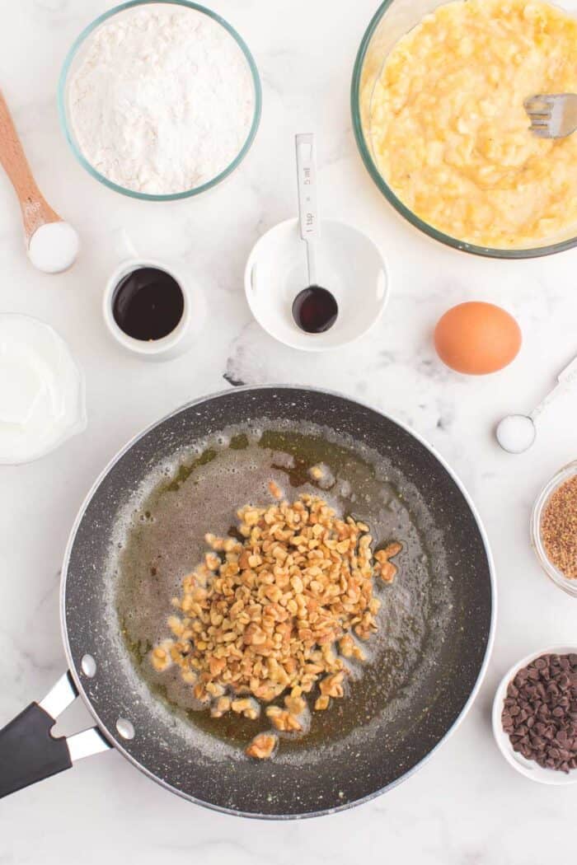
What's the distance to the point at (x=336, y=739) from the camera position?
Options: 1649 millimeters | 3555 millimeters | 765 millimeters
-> 765 millimeters
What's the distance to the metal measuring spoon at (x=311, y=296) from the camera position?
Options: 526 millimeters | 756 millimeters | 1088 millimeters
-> 756 millimeters
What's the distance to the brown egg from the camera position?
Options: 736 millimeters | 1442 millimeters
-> 736 millimeters
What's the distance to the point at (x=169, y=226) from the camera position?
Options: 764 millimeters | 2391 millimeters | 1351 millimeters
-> 764 millimeters
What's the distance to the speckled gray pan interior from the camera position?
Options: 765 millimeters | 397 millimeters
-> 765 millimeters
